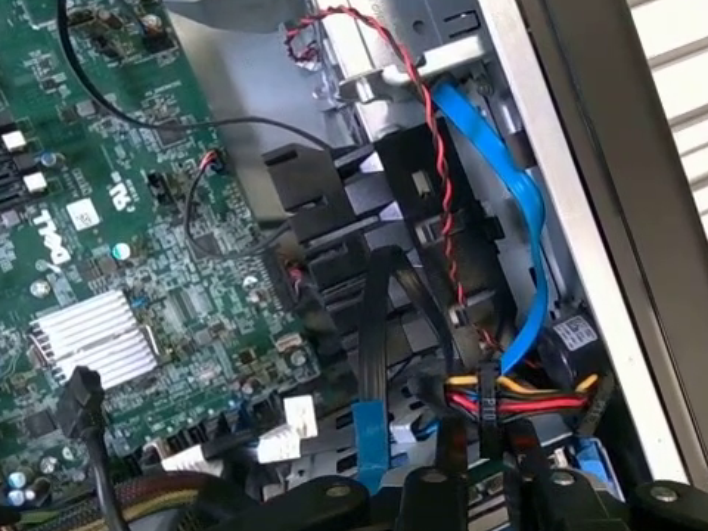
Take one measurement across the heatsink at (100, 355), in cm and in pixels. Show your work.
True size ≈ 4.4 cm
Edges: (79, 303), (113, 386)
Apparent size = √((113 − 79)² + (386 − 303)²) = 90 px
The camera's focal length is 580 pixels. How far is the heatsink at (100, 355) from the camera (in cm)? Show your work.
Depth = focal length × true size ÷ apparent size = 580 × 4.4 ÷ 90 = 28.4 cm
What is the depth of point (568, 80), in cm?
17.2
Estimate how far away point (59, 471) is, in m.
0.29
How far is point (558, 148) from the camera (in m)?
0.17
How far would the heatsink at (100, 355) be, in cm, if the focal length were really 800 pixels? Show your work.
Depth = focal length × true size ÷ apparent size = 800 × 4.4 ÷ 90 = 39.1 cm
